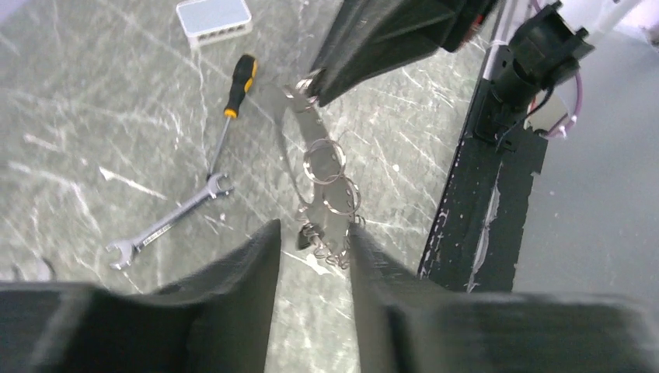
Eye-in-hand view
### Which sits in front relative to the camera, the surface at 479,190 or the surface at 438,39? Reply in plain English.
It's the surface at 438,39.

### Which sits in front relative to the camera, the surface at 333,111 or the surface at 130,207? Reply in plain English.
It's the surface at 130,207.

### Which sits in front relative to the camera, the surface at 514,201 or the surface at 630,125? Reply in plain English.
It's the surface at 514,201.

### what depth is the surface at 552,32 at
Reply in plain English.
Depth: 0.402 m.

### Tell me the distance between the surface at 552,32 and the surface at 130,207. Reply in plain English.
Close to 0.565 m.

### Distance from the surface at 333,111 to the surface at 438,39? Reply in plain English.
About 0.327 m, straight-line.

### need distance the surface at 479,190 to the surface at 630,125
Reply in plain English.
Straight line: 0.307 m.

